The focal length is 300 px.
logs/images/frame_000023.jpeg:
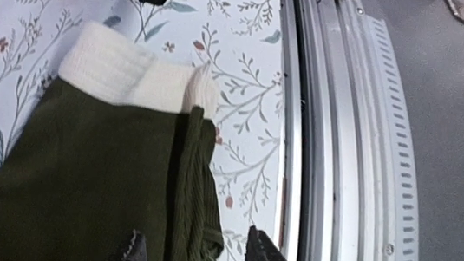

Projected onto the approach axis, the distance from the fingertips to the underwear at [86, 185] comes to 2.6 in.
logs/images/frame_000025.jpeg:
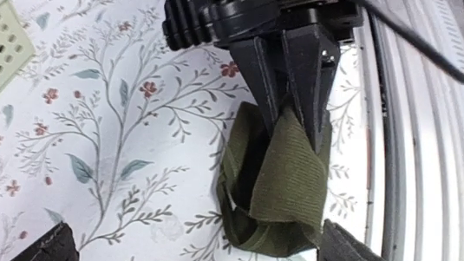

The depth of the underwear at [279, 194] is 5.8 in.
